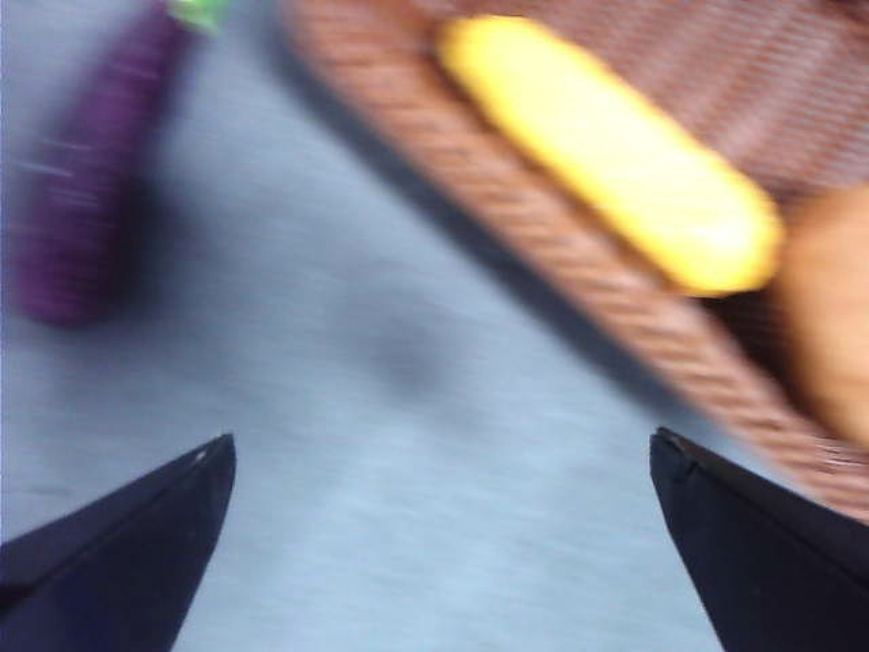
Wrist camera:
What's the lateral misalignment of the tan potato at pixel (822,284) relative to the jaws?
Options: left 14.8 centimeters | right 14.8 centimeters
right 14.8 centimeters
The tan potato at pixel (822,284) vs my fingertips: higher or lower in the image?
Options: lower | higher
higher
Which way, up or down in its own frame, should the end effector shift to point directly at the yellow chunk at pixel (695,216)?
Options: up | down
up
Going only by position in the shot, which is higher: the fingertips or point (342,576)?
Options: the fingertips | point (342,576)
the fingertips
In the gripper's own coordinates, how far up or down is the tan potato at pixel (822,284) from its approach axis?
up 0.2 centimeters
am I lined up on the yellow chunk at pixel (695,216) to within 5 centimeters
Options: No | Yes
No
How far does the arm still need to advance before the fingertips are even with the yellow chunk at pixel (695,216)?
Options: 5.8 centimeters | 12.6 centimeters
12.6 centimeters
